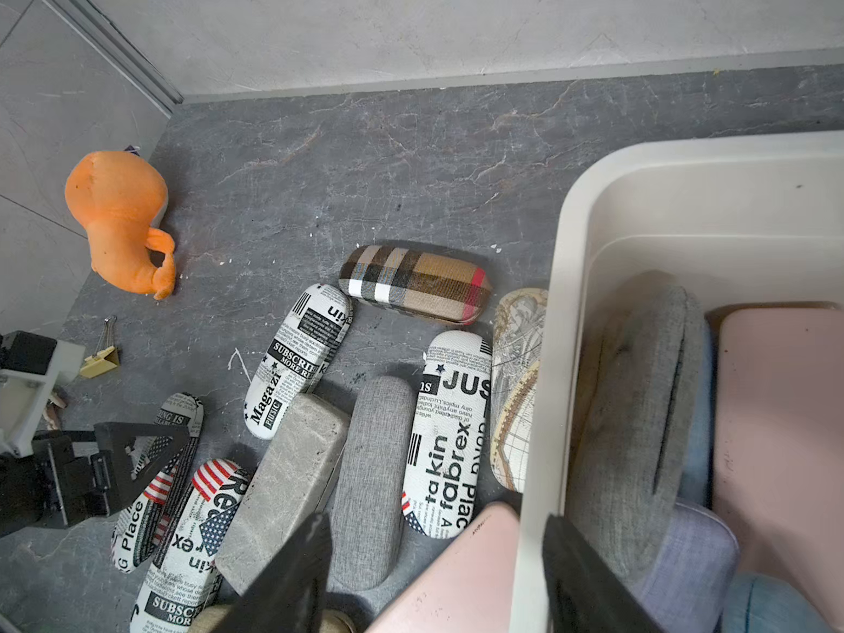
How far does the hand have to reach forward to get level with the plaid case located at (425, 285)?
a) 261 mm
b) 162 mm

a

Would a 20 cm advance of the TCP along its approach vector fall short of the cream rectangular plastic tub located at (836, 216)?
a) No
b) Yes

a

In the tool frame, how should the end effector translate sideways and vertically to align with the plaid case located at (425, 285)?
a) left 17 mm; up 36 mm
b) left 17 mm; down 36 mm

b

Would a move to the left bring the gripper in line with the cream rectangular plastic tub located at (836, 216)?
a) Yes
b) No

b

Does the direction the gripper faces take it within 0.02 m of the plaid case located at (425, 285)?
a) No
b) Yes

a

